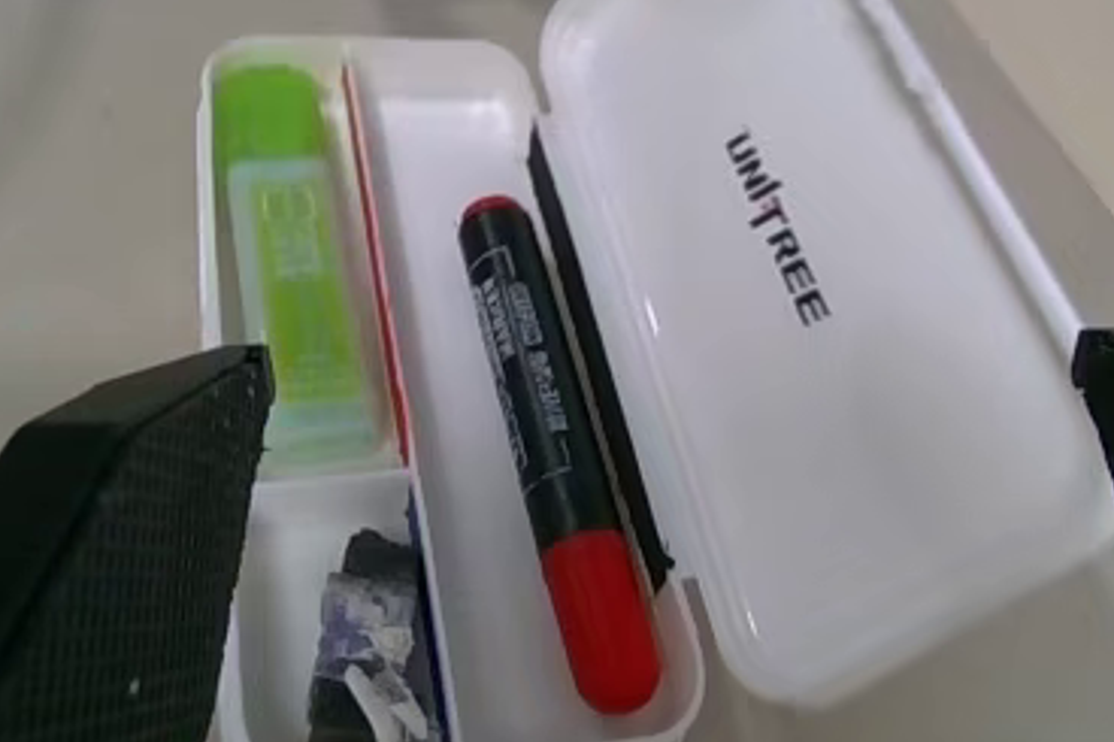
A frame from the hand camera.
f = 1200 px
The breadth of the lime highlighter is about 1.0 inches.
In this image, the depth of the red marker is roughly 9.4 inches.
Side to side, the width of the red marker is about 0.7 inches.
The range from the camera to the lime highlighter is 11.7 inches.
